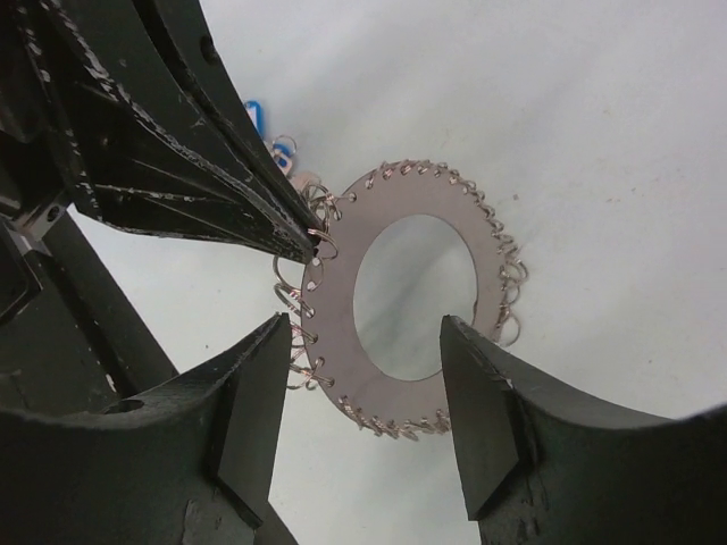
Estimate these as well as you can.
The spot at (x=700, y=145) has a depth from the camera of 28 cm.
Seen from the camera, the spot at (x=678, y=310) lies at a depth of 25 cm.
The 3D distance between the spot at (x=700, y=145) and the spot at (x=384, y=337) comes to 23 cm.
The depth of the spot at (x=144, y=416) is 7 cm.
As for the spot at (x=107, y=401) and the spot at (x=205, y=369), the farther away is the spot at (x=107, y=401).
The spot at (x=384, y=337) sits 28 cm from the camera.
Measured in 3D, the distance from the spot at (x=205, y=369) to the spot at (x=144, y=416) is 3 cm.
